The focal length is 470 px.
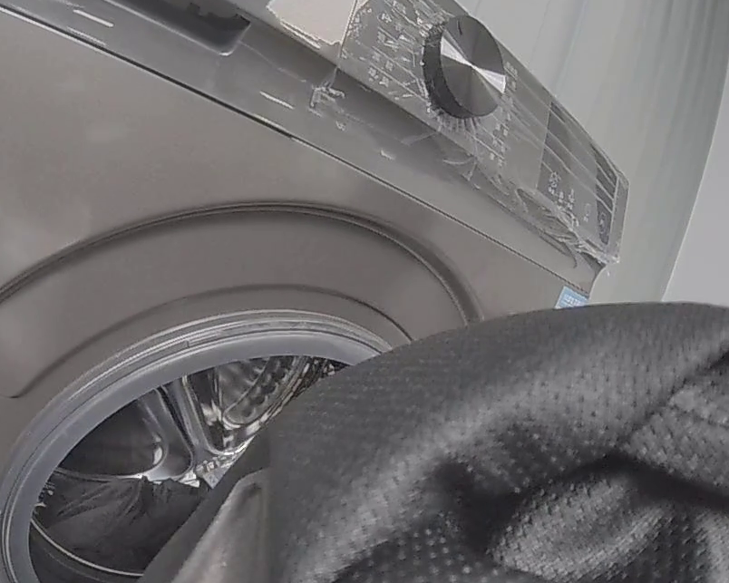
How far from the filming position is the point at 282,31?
184 mm

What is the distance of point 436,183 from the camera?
0.281 m

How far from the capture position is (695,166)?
211.3 cm

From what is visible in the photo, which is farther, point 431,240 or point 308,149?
point 431,240

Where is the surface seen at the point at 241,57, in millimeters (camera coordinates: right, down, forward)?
(-52, -103, 185)

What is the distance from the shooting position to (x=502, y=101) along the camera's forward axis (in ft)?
0.962

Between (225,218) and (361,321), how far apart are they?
12.0 cm

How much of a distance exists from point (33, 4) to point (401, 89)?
0.179 meters

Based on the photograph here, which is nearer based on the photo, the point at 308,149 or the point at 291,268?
the point at 308,149

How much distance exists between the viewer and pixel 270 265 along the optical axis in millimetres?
251

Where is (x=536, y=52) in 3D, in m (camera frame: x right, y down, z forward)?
(0.463, -0.600, 1.105)

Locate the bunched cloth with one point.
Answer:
[539,456]

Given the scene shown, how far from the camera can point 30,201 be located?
0.526ft

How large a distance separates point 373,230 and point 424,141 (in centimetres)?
6.0

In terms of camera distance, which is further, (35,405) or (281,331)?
(281,331)

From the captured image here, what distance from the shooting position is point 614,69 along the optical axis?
1.370 metres

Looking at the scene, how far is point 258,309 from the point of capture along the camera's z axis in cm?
25.9

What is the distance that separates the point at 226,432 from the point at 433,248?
0.480 m
